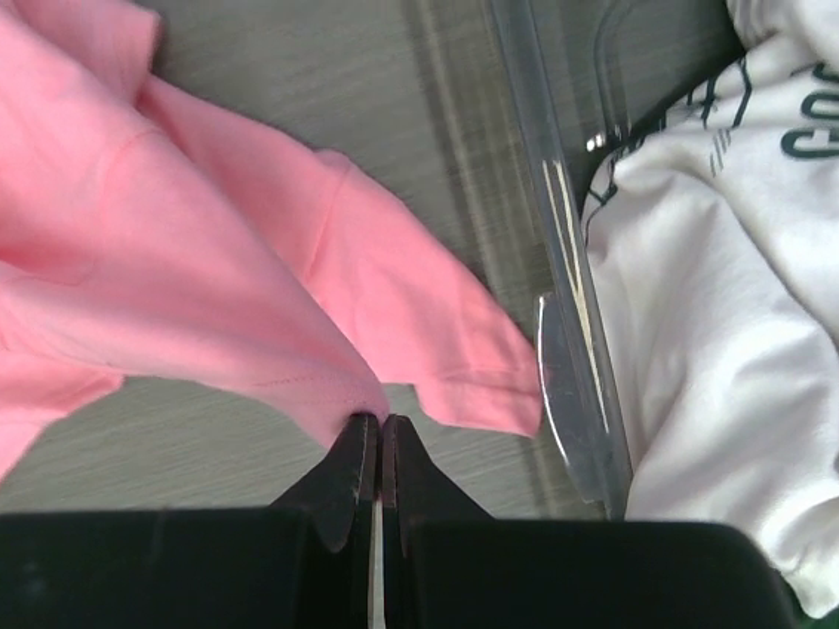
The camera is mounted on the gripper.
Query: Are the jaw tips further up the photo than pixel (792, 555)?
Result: yes
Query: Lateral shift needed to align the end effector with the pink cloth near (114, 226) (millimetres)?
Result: 102 millimetres left
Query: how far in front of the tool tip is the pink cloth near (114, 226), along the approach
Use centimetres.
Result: around 9.5 centimetres
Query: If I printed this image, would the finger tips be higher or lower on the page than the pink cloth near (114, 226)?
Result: lower
